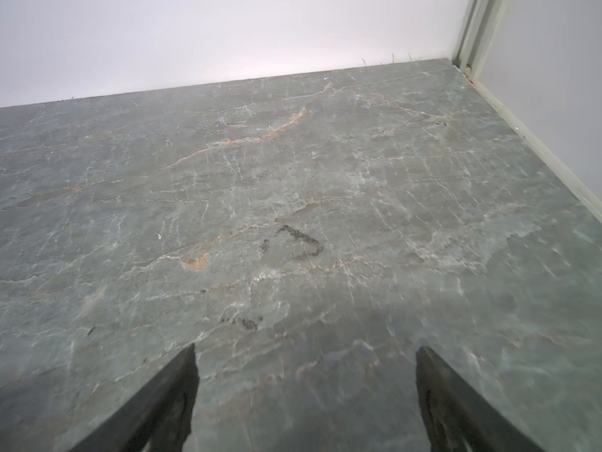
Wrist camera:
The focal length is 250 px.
sensor-to-pixel (336, 349) distance: 153 millimetres
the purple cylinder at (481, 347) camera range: no purple cylinder visible
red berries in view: no
